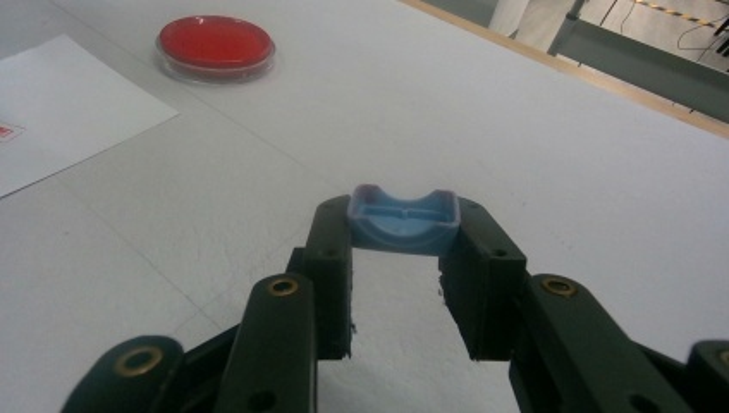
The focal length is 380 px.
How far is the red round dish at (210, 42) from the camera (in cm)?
25.2
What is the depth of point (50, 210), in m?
0.161
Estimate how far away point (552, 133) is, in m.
0.285
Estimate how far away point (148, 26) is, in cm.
28.9
